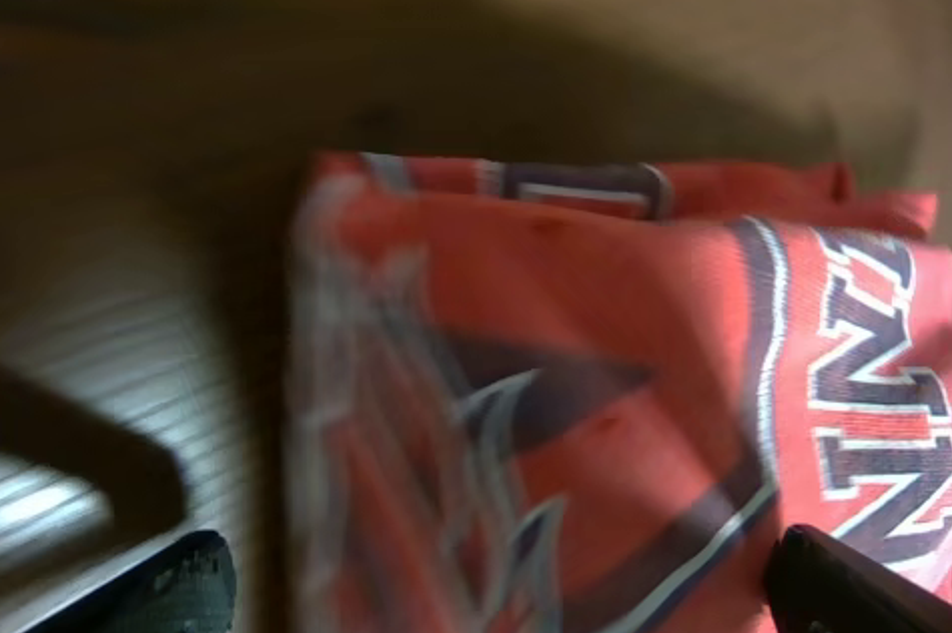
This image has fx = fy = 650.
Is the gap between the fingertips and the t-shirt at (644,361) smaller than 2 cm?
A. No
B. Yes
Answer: A. No
